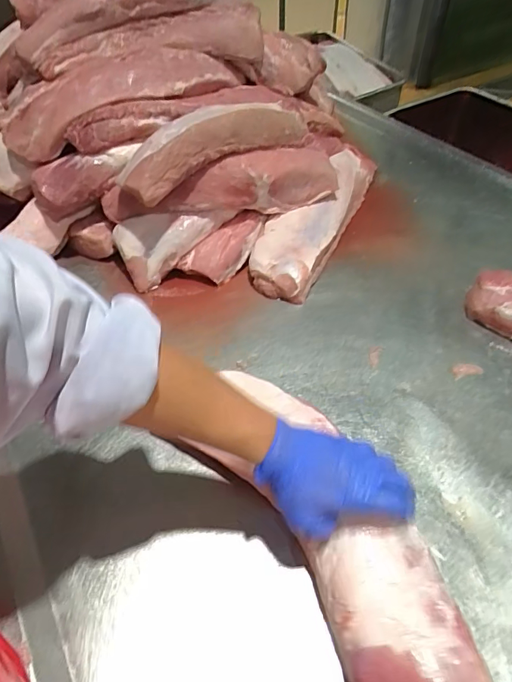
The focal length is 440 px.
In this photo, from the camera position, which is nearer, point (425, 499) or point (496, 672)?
point (496, 672)

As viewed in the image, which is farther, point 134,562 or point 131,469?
point 131,469

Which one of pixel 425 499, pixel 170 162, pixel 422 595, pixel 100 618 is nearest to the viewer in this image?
pixel 422 595

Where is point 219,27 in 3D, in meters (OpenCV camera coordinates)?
(-0.075, -0.652, 0.907)

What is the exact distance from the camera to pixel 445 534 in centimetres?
50.1

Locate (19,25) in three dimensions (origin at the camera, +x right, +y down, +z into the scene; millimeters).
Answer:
(-470, -628, 868)

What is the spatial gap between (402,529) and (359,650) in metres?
0.12

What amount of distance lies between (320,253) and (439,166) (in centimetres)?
49.8

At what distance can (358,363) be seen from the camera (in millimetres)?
669

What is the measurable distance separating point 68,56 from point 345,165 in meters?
0.56

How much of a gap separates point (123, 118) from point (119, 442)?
22.03 inches

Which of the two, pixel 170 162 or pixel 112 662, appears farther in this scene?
pixel 170 162

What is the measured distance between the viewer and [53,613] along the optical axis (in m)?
0.44

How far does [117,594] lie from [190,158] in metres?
0.63

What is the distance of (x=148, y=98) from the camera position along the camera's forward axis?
30.24 inches

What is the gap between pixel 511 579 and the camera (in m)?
0.47

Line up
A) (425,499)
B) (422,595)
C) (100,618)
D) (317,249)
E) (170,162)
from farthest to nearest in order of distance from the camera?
(317,249) > (170,162) > (425,499) > (100,618) > (422,595)

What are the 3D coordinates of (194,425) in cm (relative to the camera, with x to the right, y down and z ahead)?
(-5.4, 7.3, 38.1)

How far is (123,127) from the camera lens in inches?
29.57

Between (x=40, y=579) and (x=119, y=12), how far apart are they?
34.86 inches

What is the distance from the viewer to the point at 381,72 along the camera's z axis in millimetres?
1887

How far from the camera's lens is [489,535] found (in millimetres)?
496

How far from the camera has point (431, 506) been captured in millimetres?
522
